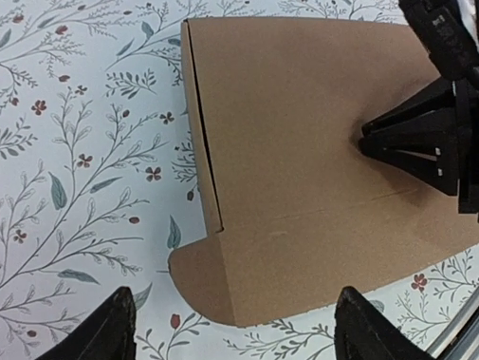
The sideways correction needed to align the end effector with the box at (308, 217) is 5 cm right.
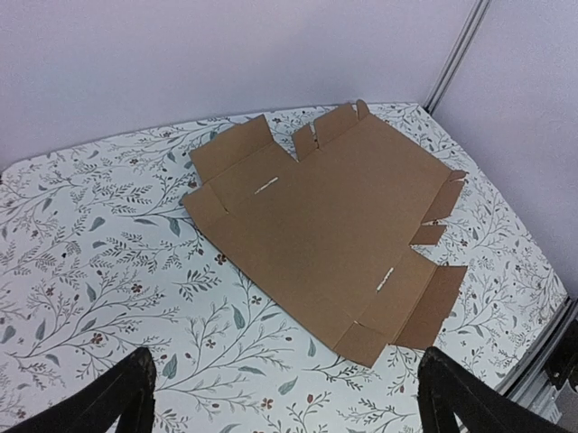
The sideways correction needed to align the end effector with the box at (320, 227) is 5 cm right.
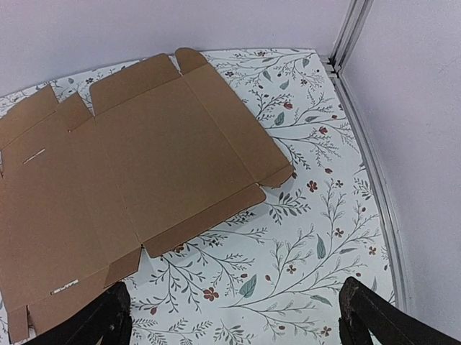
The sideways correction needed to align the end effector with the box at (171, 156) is 9 cm left.
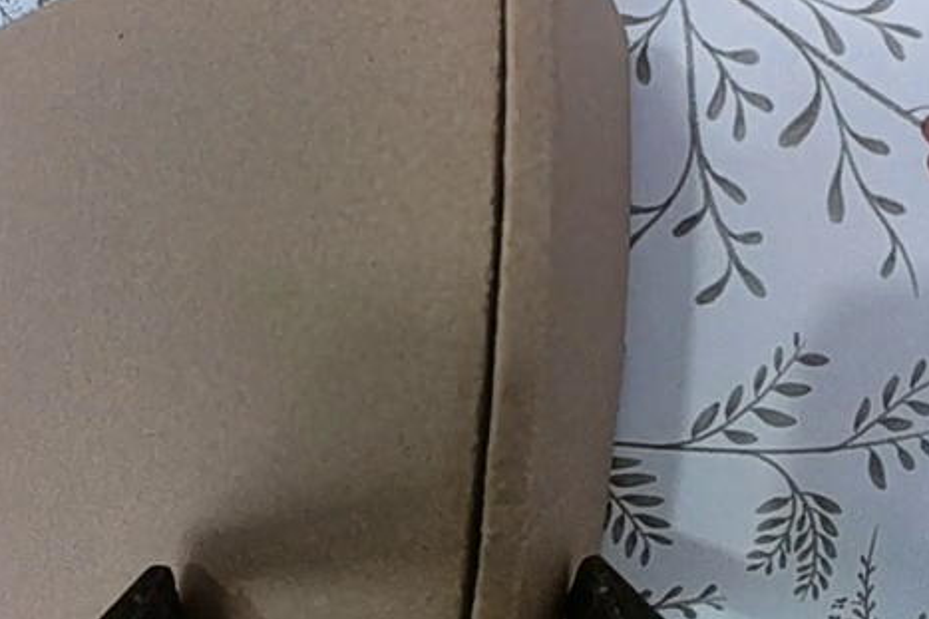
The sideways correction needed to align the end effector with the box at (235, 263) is 2 cm left.
